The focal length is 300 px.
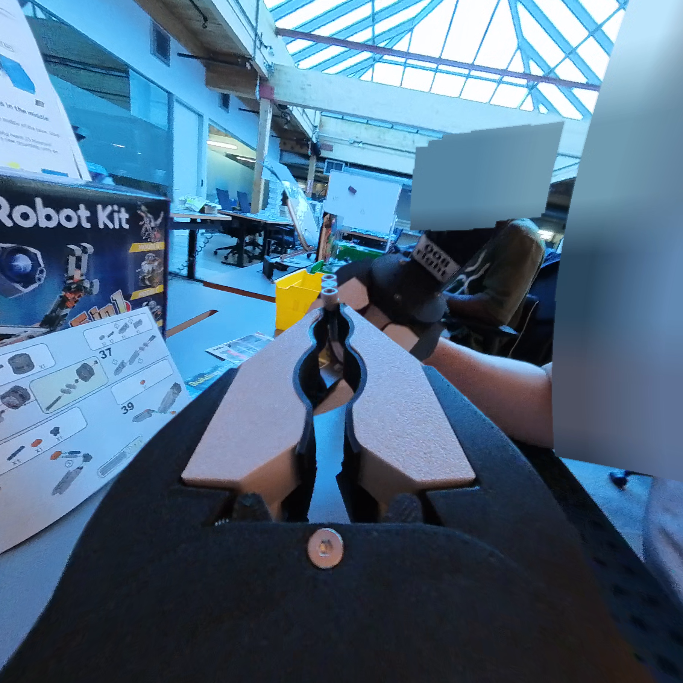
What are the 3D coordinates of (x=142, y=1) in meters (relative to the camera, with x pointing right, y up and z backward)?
(-2.742, 4.711, -4.049)

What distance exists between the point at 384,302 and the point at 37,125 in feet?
1.319

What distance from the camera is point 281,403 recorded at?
83mm

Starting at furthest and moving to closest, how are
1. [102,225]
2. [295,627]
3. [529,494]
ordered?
[102,225], [529,494], [295,627]

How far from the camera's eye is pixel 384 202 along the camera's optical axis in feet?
12.332

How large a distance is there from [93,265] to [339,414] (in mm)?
307

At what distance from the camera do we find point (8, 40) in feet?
0.923

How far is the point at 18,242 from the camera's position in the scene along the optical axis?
19.2cm

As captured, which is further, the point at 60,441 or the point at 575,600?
the point at 60,441

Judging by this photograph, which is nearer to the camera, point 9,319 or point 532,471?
point 532,471

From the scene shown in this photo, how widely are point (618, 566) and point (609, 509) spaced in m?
1.578

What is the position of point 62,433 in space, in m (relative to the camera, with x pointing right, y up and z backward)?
(-0.205, -0.067, -0.220)

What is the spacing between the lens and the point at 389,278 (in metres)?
0.244

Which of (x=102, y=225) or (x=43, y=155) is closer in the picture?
(x=102, y=225)

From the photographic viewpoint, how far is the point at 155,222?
0.978 feet

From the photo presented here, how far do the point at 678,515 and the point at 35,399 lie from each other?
1.664 feet

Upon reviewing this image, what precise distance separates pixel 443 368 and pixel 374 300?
0.166 m

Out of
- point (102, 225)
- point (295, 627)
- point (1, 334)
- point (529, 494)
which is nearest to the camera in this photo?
point (295, 627)

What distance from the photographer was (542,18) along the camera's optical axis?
469.1cm

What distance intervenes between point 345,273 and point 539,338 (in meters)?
1.232

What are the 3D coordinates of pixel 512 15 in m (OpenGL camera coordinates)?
(2.764, 5.253, -4.848)

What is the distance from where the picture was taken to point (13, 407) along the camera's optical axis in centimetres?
19.6

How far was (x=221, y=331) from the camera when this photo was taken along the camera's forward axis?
22.44 inches
